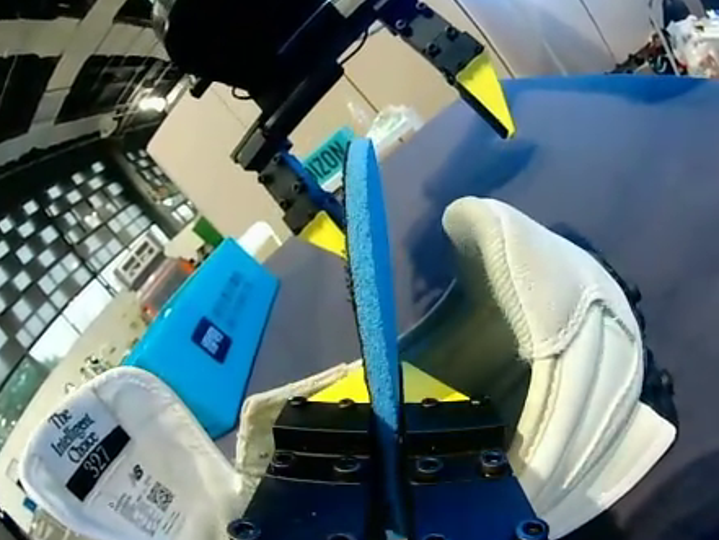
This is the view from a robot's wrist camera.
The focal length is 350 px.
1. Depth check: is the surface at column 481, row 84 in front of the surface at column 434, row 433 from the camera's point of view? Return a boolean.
False
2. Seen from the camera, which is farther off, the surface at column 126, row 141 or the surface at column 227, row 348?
surface at column 126, row 141
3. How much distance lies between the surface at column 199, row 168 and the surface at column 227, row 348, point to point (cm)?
228.2
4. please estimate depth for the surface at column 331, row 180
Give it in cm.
164.5
